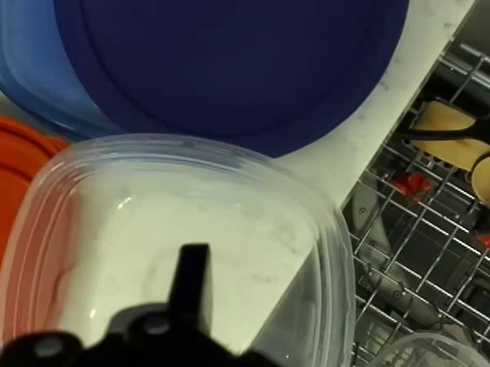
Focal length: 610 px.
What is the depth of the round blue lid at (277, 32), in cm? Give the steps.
Actual span ≈ 18.2 cm
Edges: (60, 32), (401, 32)
Apparent span = 401 - 60 = 341 px
Depth = focal length · actual span / apparent span = 610 · 18.2 / 341 = 32.6 cm
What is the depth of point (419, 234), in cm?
70.0
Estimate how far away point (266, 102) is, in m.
0.324
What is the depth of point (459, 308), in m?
0.693
